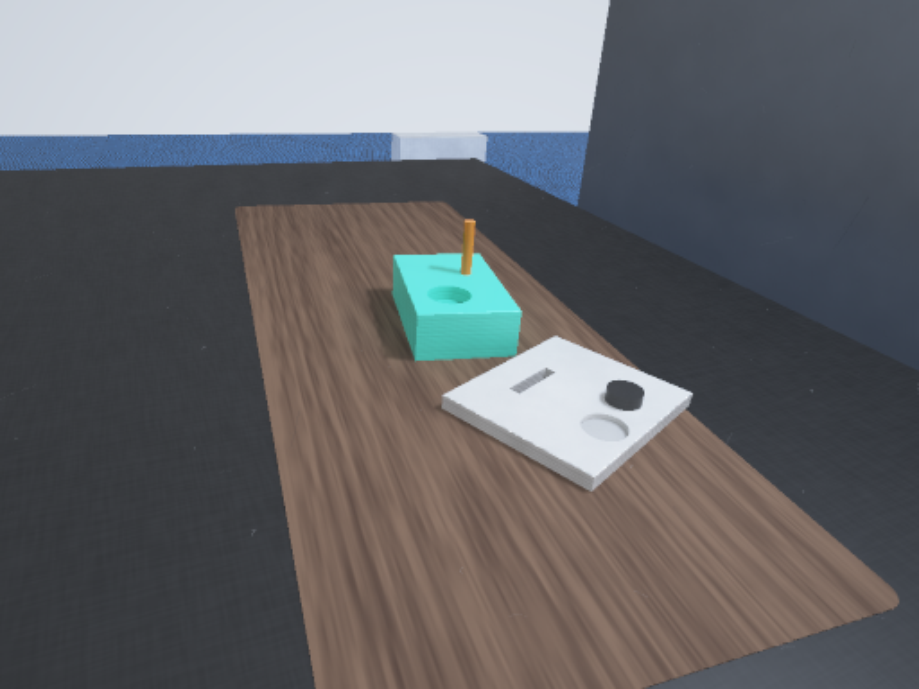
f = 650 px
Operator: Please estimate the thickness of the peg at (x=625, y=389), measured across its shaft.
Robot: Around 2.2 centimetres.
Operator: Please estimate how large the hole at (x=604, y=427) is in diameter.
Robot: Around 2.7 centimetres.
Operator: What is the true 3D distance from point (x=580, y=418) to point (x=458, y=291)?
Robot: Around 13.9 centimetres.
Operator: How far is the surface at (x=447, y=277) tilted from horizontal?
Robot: Around 1 deg.
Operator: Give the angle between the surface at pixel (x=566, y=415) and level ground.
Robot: Around 0 deg.
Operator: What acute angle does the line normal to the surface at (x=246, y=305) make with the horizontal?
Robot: Around 88 deg.
